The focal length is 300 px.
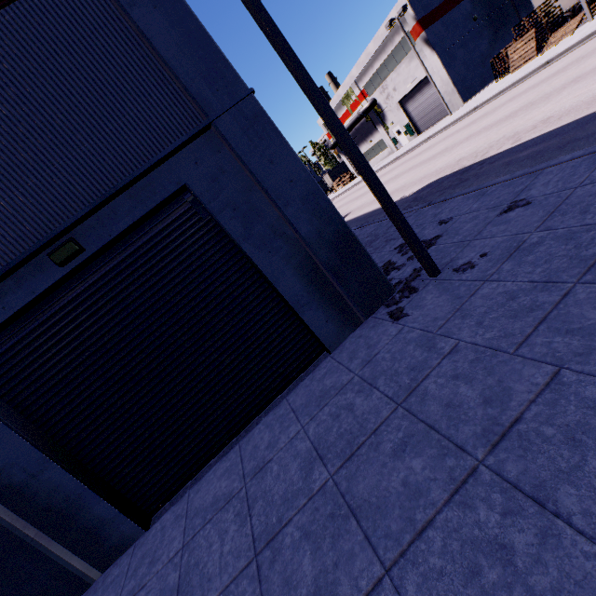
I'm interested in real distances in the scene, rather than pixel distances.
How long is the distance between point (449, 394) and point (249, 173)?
16.1 ft

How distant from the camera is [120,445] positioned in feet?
19.1

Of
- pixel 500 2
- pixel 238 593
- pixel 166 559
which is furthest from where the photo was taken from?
pixel 500 2

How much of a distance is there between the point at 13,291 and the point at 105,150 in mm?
2791

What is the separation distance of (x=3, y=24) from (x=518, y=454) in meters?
8.80

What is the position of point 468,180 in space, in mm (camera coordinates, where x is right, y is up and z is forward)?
(5949, 4101, 10375)

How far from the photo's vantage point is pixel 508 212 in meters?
6.09

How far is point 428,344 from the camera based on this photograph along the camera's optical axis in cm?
451

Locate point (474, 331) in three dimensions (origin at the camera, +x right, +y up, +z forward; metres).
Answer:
(2.43, -0.45, 4.10)

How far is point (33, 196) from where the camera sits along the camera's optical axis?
4879 millimetres

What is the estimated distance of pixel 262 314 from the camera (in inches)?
252

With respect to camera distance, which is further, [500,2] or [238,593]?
[500,2]

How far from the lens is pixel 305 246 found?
19.9 ft

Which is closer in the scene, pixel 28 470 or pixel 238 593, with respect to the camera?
pixel 238 593

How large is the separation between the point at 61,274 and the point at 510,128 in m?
15.8

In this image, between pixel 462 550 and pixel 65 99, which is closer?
pixel 462 550

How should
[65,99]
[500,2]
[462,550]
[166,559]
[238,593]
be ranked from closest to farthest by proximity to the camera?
[462,550]
[238,593]
[166,559]
[65,99]
[500,2]

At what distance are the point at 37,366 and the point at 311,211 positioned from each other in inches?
228

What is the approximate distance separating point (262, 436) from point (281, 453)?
0.90 m

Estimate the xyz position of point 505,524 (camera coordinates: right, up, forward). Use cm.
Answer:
(158, -173, 228)

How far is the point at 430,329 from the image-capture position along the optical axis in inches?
188

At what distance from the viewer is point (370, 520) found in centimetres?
299

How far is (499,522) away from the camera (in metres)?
2.31
